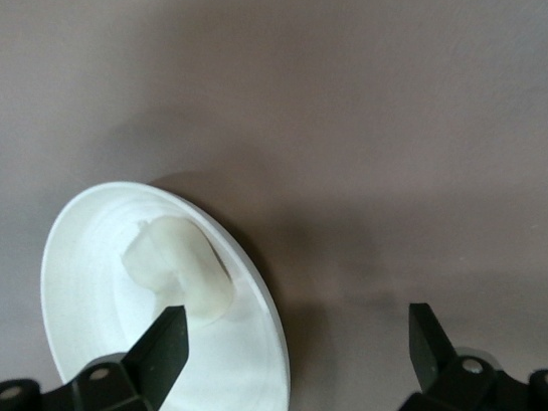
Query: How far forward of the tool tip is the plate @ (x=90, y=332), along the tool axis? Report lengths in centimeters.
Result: 7.9 cm
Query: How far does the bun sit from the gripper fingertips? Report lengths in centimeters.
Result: 7.6 cm
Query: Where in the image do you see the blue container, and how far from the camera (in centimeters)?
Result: no blue container in view
